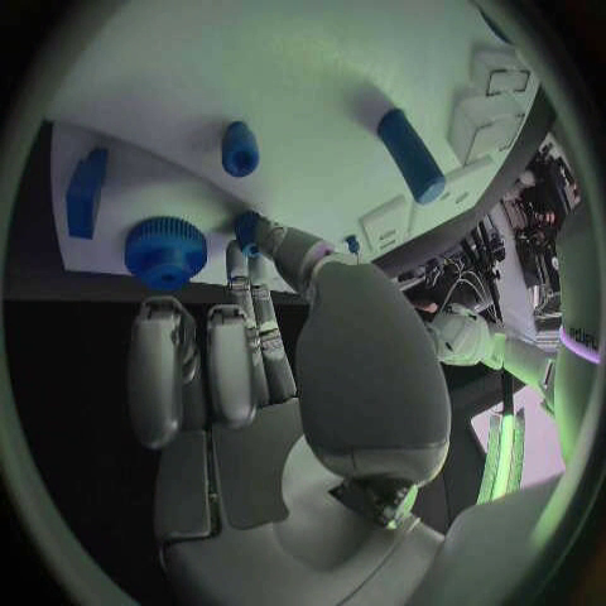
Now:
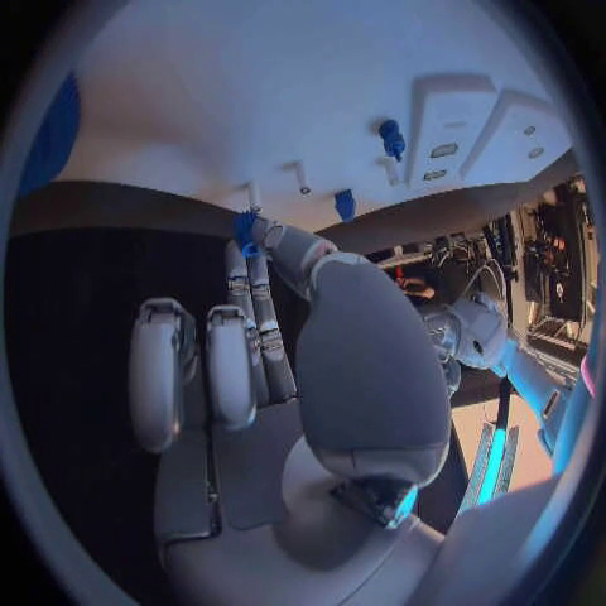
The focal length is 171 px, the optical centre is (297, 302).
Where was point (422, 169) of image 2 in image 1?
[378, 245]
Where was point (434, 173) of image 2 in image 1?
[388, 242]
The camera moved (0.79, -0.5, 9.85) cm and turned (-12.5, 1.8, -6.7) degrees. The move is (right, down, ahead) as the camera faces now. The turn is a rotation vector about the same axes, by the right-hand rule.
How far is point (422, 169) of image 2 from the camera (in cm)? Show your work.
Match in image 1: (378, 245)
Lens distortion: too large to triangulate
Depth ≈ 11.0 cm
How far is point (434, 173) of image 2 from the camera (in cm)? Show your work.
Match in image 1: (388, 242)
Lens distortion: too large to triangulate
Depth ≈ 11.3 cm
